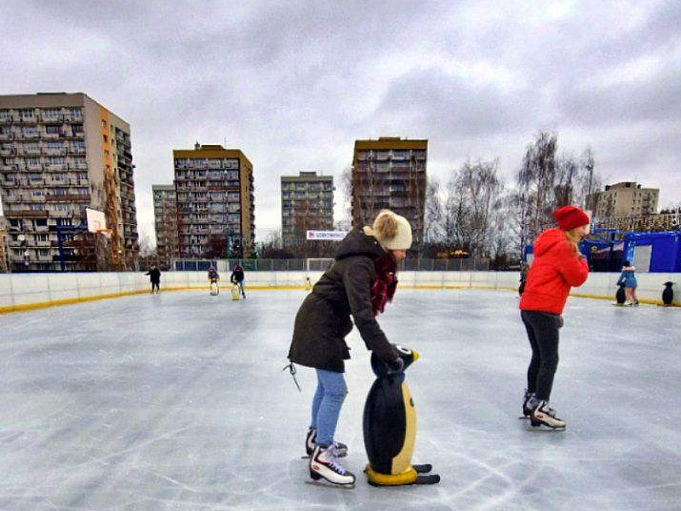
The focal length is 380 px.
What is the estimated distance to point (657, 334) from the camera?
20.9 feet

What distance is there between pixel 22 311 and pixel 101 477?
10655 mm

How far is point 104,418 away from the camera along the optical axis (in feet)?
8.80

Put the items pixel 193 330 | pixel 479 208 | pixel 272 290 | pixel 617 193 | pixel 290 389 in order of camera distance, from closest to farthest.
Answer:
1. pixel 290 389
2. pixel 193 330
3. pixel 272 290
4. pixel 479 208
5. pixel 617 193

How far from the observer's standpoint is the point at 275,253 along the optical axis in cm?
3260

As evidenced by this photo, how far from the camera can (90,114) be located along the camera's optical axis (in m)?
42.3

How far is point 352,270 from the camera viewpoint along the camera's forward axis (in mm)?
1726

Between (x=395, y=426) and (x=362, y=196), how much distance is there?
34.0 meters

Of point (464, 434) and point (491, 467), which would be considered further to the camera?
point (464, 434)

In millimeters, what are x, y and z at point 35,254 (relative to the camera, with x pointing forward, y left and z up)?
(41540, 34656, 31)

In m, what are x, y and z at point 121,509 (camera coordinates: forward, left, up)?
(1.64, 1.02, -1.18)

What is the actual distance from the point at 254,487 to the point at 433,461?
1.01m

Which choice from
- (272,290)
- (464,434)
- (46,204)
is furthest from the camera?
(46,204)

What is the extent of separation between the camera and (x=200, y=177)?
187ft

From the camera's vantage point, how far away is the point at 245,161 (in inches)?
2455

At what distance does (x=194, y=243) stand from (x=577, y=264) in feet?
196

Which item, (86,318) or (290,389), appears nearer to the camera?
(290,389)

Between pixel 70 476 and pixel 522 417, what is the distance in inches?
116

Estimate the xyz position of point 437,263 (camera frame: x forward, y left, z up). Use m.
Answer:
(20.35, -5.00, -0.53)

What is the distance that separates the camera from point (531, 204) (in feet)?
81.7

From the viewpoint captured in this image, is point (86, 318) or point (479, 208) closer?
point (86, 318)

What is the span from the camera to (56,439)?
7.65 feet

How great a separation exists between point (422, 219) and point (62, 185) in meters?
39.5
